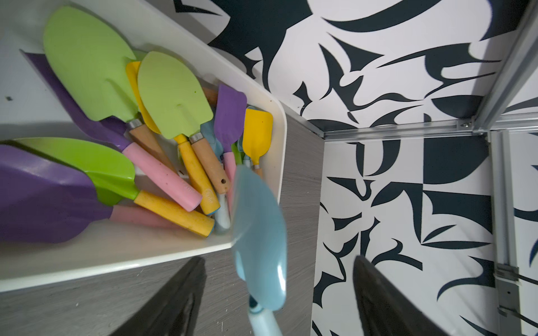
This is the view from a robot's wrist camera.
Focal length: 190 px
[request] How much further along its pointing direction must the tool tip go to reach the level of the pink handle located at (183, 194)? Tell me briefly.
[reply] 0.127 metres along the approach axis.
[request] Current distance from fingertips to the shovel located at (107, 167)? Tell me briefly.
[reply] Estimated at 0.220 metres.
[request] how much left or right till im lined up with the pink handle located at (183, 194)
Tell me briefly.
[reply] Around 0.111 metres left.
